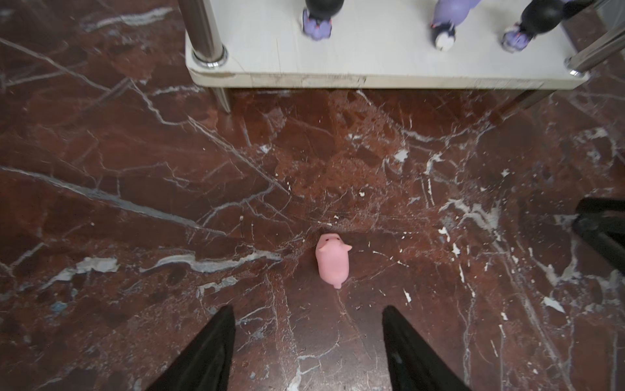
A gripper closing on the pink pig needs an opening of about 3.0 cm.
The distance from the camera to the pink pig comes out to 20.6 cm.
